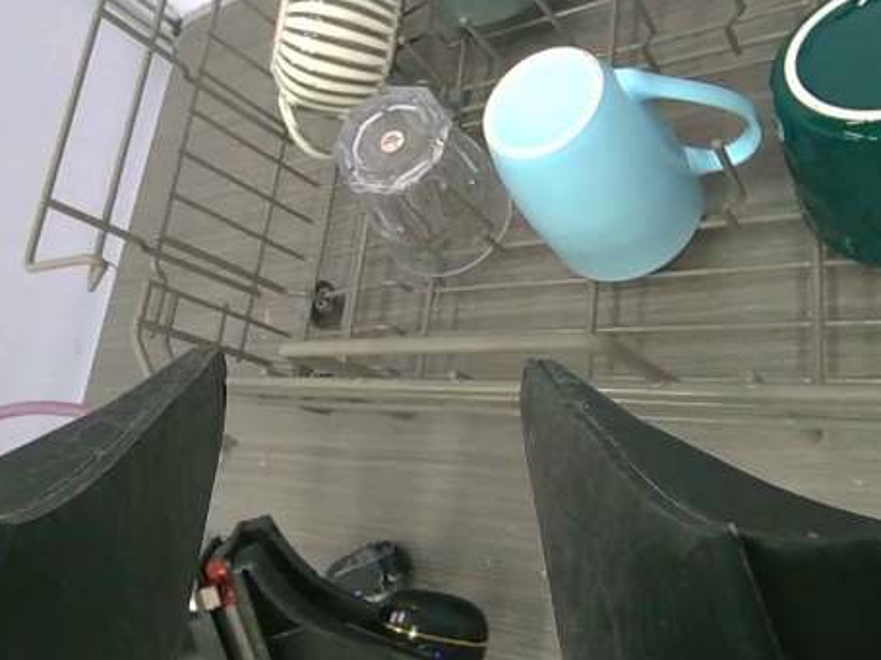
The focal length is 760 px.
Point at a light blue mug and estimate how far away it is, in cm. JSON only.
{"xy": [595, 167], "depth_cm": 32.1}
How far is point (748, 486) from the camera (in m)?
0.085
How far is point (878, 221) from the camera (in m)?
0.289
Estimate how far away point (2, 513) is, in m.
0.071
